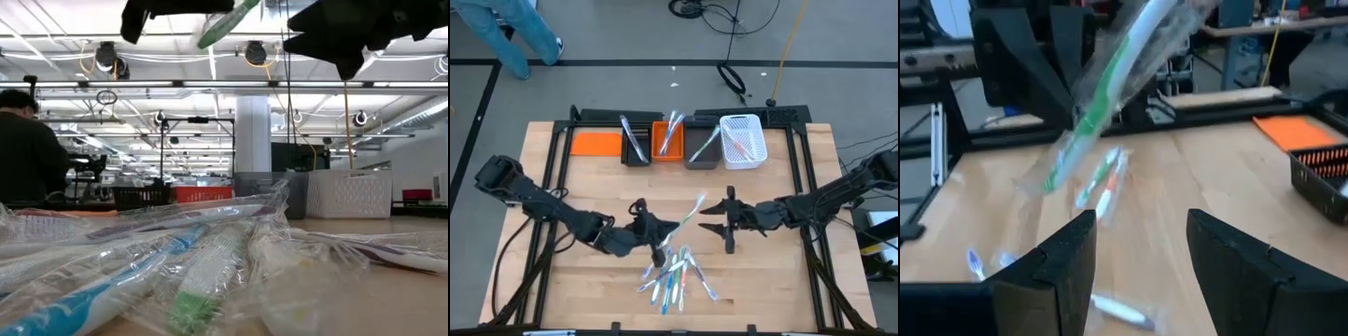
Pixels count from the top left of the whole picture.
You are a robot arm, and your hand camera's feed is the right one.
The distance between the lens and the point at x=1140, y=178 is forty-nine centimetres.
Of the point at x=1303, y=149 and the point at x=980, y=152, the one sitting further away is the point at x=980, y=152.
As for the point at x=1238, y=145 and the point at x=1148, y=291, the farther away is the point at x=1238, y=145.
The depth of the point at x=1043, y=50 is sixteen centimetres.
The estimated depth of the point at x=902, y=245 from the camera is thirty-nine centimetres.
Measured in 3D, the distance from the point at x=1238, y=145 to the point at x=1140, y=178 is twenty centimetres.
